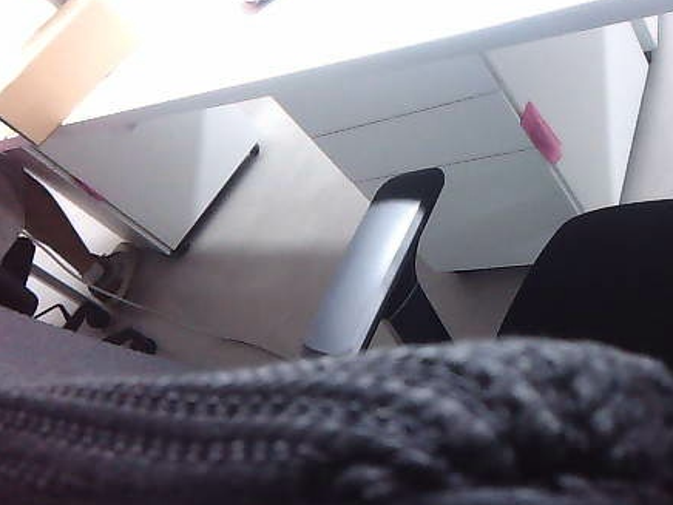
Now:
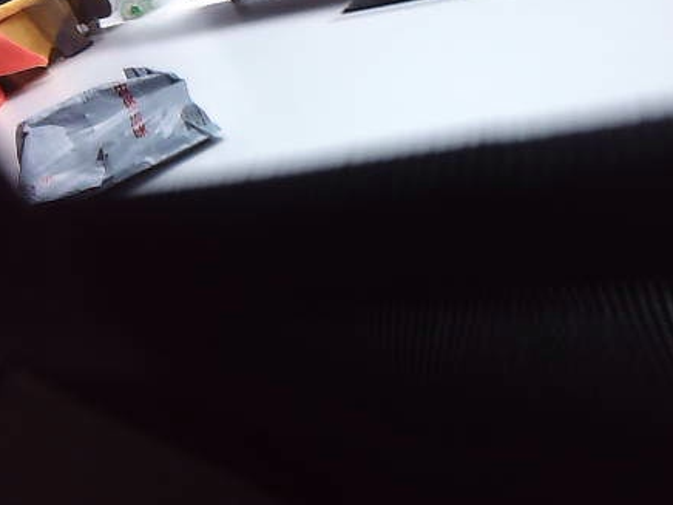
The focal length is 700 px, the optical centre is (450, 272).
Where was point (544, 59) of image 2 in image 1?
out of view
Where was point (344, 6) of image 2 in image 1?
out of view
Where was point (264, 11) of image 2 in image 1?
out of view
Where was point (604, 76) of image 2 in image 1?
out of view
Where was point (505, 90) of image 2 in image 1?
out of view
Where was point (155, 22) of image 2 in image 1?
out of view
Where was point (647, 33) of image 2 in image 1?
out of view
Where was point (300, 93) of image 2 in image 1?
out of view
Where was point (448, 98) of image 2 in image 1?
out of view
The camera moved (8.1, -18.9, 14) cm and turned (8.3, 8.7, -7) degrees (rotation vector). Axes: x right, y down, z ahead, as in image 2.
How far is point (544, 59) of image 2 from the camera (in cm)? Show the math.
Match in image 1: out of view, so can't triangulate
Depth by eye: about 64.0 cm
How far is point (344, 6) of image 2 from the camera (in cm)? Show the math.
Match in image 1: out of view, so can't triangulate
Depth by eye: about 94.4 cm
